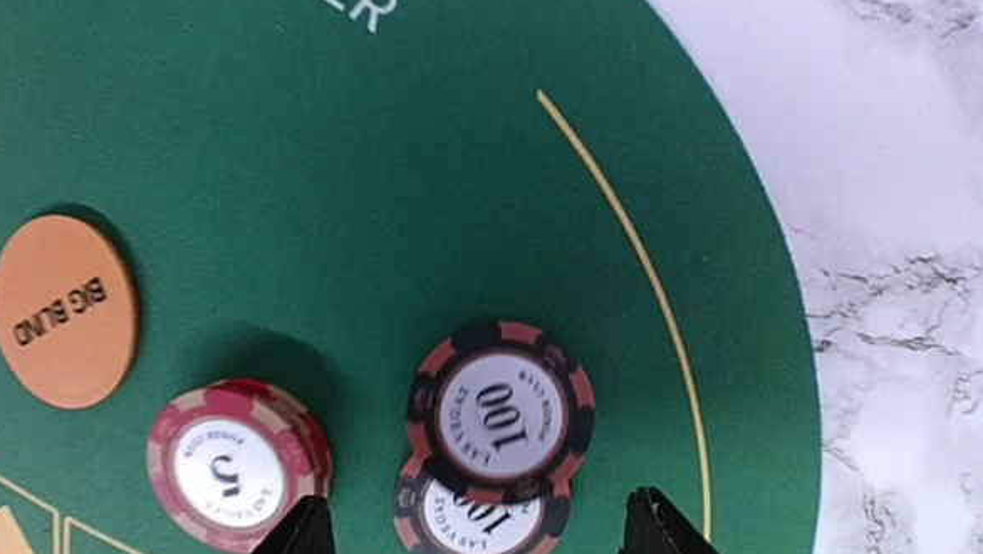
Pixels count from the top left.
how far ahead of the gripper tips is the orange disc at pixel (64,299) along its axis
Reply in plain English. The axial distance from the jaws to the orange disc at pixel (64,299) is 39 mm.
Is the closest approach of the TCP's axis to the orange disc at pixel (64,299) within 50 mm? Answer yes or no. no
